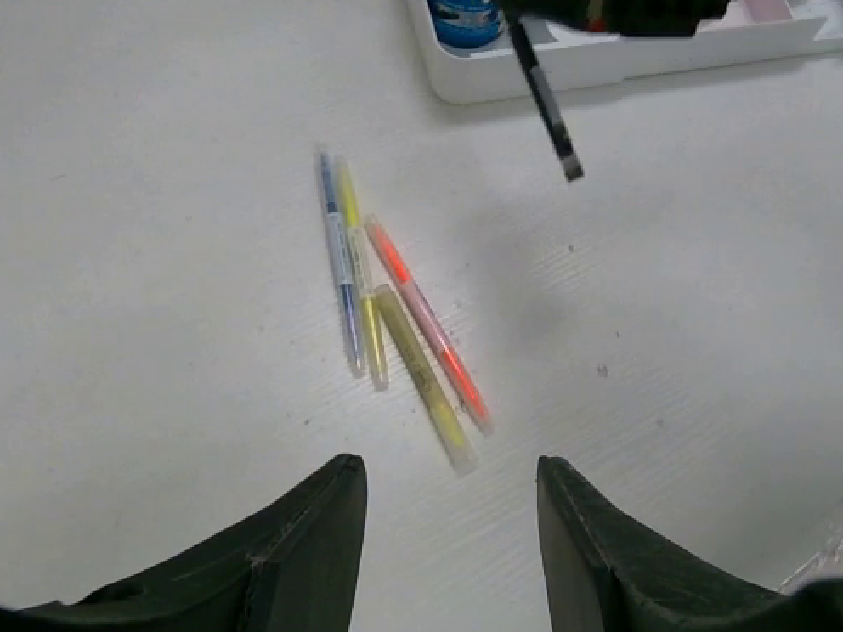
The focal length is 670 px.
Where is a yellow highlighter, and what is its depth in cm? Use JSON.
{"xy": [400, 330], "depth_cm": 38.4}
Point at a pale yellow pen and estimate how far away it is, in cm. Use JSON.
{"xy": [347, 199], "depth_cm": 40.5}
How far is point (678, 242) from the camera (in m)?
0.431
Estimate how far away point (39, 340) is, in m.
0.360
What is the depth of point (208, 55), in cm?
42.5
